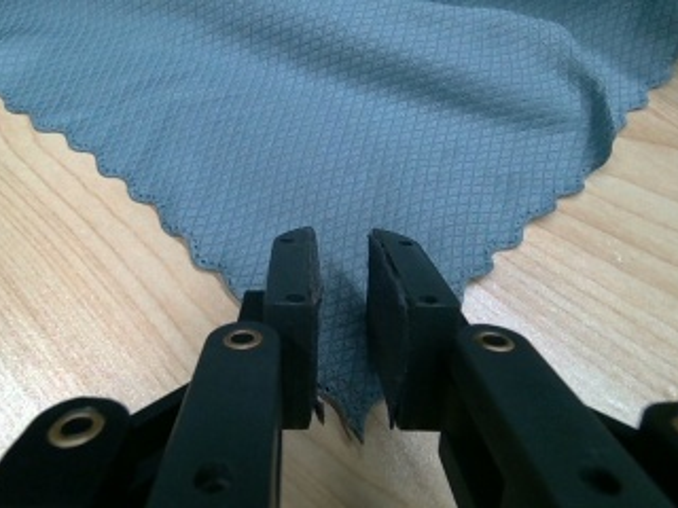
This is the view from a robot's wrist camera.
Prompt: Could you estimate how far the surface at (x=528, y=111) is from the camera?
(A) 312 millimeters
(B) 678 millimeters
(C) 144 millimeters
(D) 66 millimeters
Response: (C)

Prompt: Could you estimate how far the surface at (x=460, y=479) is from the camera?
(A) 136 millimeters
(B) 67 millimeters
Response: (B)

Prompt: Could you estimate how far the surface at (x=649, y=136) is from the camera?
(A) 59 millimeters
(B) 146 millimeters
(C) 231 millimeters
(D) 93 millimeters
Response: (B)

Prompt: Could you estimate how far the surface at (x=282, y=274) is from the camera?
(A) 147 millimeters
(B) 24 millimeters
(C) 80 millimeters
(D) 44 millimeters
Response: (C)

